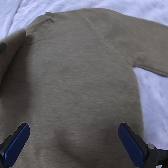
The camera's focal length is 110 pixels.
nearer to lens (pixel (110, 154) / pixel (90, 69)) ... Pixel (110, 154).
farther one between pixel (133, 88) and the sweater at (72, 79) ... The sweater at (72, 79).
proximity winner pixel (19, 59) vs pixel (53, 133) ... Pixel (53, 133).
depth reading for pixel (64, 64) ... 20.8 centimetres.
